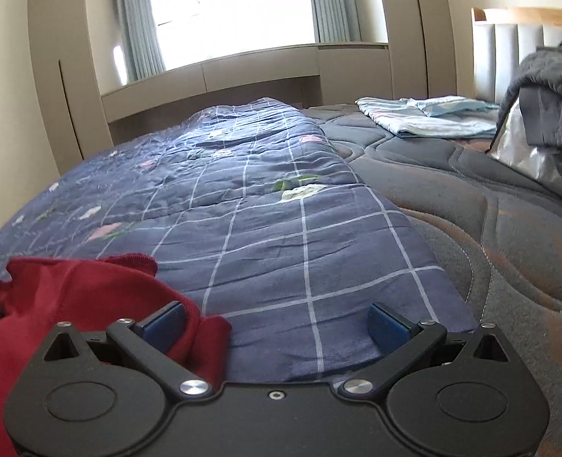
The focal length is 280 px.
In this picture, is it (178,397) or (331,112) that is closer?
(178,397)

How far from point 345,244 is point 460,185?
26.8 centimetres

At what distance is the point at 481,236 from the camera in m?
0.248

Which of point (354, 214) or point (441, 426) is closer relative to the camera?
point (441, 426)

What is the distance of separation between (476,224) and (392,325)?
0.244m

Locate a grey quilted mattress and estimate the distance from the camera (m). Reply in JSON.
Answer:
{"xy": [479, 205], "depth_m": 0.299}

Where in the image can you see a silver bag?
(528,145)

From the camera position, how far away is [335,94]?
1568 millimetres

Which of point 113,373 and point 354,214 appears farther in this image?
point 354,214

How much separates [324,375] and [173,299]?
9.1 centimetres

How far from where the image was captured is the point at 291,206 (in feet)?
0.891

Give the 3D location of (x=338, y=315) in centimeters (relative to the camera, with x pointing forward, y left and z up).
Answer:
(15.3, -3.3, -5.0)

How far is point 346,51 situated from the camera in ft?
4.699

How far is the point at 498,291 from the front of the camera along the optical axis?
0.178 metres

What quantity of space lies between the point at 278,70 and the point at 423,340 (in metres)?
1.707

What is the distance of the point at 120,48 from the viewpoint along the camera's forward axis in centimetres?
157.3

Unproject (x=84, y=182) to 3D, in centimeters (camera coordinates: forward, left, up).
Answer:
(63.3, 54.6, 13.4)

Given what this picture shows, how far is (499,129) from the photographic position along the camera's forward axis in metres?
0.410

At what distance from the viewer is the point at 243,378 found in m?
0.126
